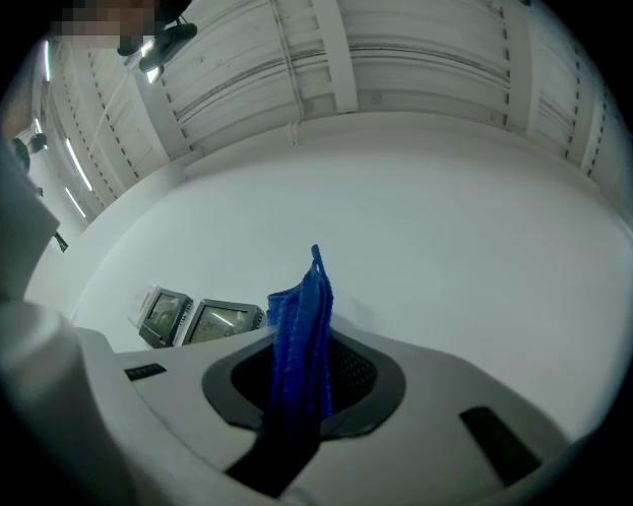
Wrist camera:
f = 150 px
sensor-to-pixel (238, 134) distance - 115.2 cm.
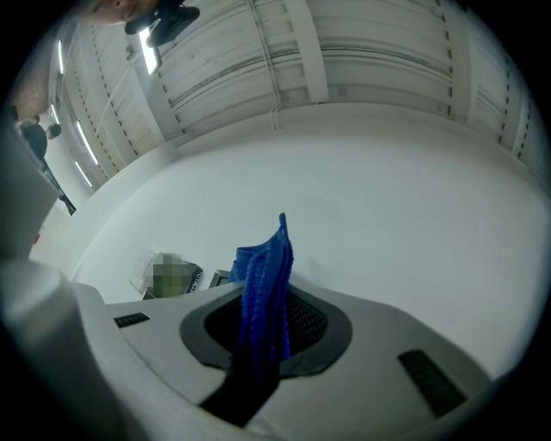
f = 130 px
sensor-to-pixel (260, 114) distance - 113.5 cm.
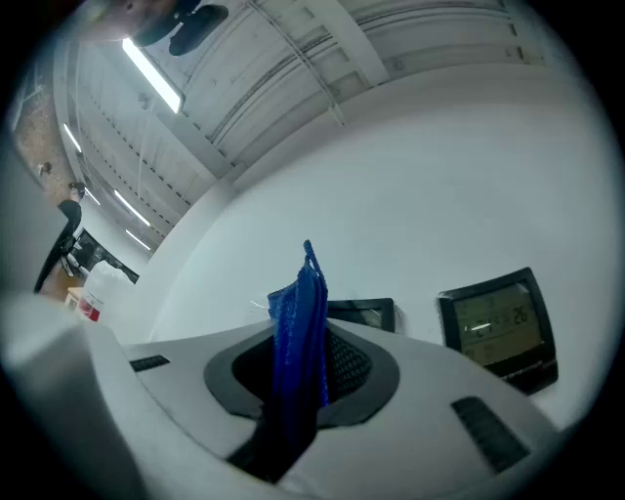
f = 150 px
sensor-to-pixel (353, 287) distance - 13.7 cm.
